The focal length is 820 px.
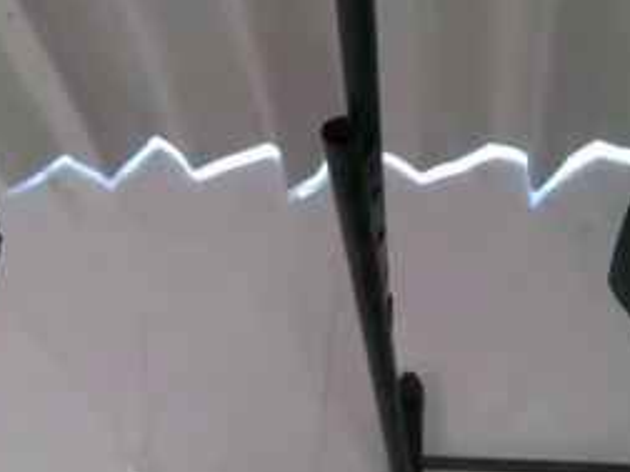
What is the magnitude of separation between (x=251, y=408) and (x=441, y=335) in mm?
298

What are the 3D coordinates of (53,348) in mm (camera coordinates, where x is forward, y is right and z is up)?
(1256, -415, -179)

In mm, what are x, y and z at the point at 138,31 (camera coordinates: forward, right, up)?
(1207, -267, 309)

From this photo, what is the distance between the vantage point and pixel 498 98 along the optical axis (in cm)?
128.0

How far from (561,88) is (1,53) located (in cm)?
86.5

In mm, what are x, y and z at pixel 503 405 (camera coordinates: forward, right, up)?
(1141, 257, -234)

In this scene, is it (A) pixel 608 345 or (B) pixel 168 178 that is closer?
(A) pixel 608 345

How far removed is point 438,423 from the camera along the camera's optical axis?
1136 mm

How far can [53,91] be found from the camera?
128.8 cm

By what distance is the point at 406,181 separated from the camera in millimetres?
1371

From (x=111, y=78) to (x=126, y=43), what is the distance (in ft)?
0.269

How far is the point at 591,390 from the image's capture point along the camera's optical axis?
1.141 m

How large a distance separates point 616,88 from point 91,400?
910 mm

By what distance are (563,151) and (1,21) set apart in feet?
2.931

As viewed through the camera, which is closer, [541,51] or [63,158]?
[541,51]

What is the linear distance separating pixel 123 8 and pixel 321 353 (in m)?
0.587

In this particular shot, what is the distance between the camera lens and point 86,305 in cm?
129.3

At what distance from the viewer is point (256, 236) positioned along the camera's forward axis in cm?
133.5

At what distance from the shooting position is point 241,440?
114.3cm

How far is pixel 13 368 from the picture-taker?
1243 mm
